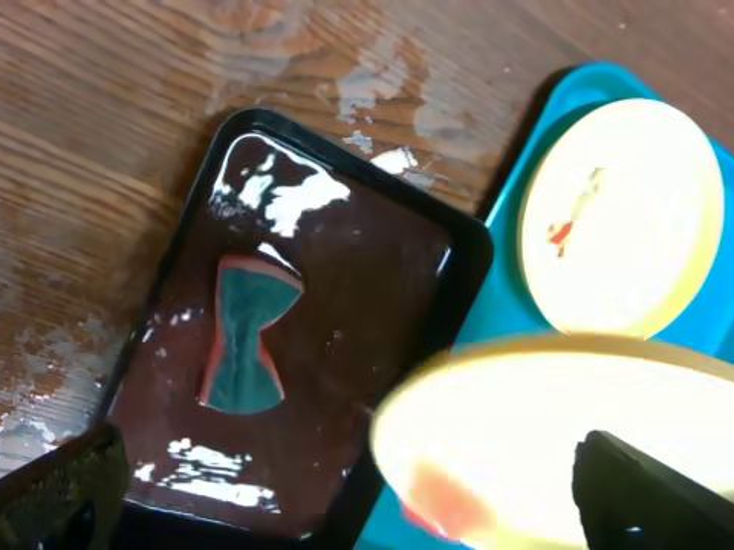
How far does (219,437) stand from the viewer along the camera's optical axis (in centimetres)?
32.7

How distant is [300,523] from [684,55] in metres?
0.464

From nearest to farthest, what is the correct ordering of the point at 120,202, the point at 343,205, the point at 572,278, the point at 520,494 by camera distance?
1. the point at 520,494
2. the point at 120,202
3. the point at 343,205
4. the point at 572,278

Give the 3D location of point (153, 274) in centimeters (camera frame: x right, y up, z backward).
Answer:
(-12.9, 0.0, -29.7)

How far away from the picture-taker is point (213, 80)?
0.289 metres

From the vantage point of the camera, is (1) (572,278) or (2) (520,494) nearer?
(2) (520,494)

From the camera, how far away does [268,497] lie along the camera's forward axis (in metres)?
0.348

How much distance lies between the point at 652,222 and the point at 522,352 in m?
0.288

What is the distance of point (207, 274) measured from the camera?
305 millimetres

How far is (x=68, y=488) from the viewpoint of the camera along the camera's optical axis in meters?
0.075

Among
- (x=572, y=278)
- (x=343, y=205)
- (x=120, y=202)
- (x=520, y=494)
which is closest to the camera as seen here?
(x=520, y=494)

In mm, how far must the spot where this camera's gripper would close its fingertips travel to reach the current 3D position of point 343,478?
294

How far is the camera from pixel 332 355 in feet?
1.123

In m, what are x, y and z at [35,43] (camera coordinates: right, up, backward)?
(-0.176, 0.123, -0.257)

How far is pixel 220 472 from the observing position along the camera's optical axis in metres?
0.333

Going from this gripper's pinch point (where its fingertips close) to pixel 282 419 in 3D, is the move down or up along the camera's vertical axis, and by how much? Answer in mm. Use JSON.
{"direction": "down", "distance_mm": 65}

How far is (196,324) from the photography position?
30.9 centimetres

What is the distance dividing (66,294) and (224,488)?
164mm

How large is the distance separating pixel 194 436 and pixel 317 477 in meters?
0.094

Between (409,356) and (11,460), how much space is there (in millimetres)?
260

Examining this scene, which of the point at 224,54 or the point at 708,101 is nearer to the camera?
the point at 224,54

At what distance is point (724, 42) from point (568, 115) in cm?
16.1

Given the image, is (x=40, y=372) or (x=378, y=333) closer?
(x=40, y=372)

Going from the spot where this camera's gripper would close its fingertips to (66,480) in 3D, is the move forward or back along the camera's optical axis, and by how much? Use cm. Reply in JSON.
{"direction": "back", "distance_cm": 2.1}

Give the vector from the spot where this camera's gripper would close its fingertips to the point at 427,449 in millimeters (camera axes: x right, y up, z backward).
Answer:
(32, -48, -138)

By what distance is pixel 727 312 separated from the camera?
0.459 m

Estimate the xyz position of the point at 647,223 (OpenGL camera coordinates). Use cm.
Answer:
(22.7, 4.1, -40.6)
